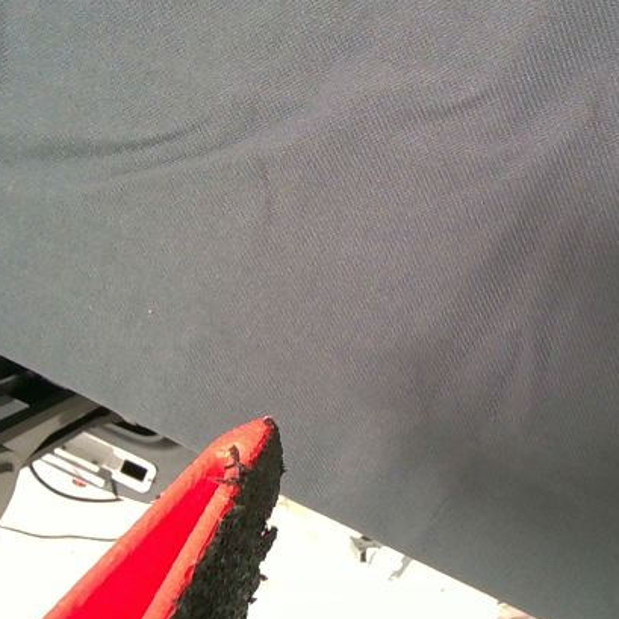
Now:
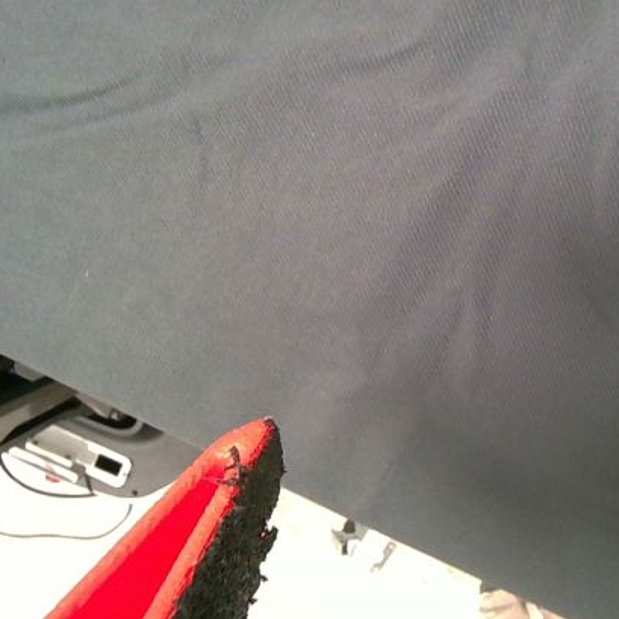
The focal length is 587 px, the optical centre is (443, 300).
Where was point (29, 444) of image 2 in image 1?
[58, 449]
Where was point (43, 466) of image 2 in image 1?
[70, 471]
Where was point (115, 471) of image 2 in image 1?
[141, 477]
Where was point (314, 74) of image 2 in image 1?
[380, 122]
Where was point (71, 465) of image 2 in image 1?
[98, 470]
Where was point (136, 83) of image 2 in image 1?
[205, 129]
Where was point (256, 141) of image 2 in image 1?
[321, 185]
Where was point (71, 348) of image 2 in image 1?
[132, 383]
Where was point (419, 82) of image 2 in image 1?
[485, 130]
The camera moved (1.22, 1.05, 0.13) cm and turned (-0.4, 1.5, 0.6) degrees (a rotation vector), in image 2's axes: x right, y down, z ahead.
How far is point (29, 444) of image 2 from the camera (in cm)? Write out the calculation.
Match in image 1: (58, 449)
Lens distortion: too large to triangulate
Estimated depth ≈ 84.9 cm
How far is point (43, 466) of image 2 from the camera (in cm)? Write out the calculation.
Match in image 1: (70, 471)
Lens distortion: too large to triangulate
Estimated depth ≈ 88.4 cm
